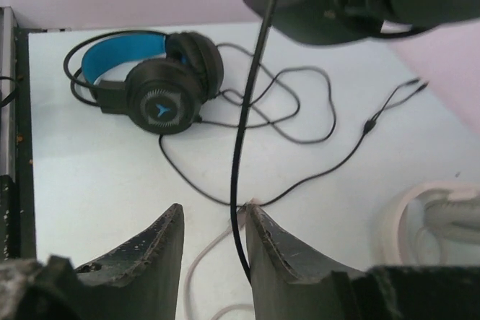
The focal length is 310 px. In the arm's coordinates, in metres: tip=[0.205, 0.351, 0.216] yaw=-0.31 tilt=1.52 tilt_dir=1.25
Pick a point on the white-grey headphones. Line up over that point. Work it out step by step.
White-grey headphones: at (470, 211)
Spot straight below the gripper: (186, 312)
Gap right in the picture: about 0.309 m
Gap up in the picture: about 0.096 m
Picture right, in the arm's axes = (cos(yaw), sin(yaw)) = (cos(-0.31), sin(-0.31)) = (0.952, -0.305)
Picture up, in the arm's axes = (-sin(yaw), cos(yaw)) = (0.305, 0.952)
Move = gap right * picture right + gap up * picture up = 0.309 * (0.952, -0.305) + 0.096 * (0.305, 0.952) = (0.323, -0.003) m
Goal = tip + move = (0.205, 0.351) + (0.323, -0.003) = (0.528, 0.348) m
Distance to move = sqrt(0.323^2 + (-0.003)^2) = 0.323 m
Lined up already (within 0.02 m)? 0.323 >= 0.02, so no
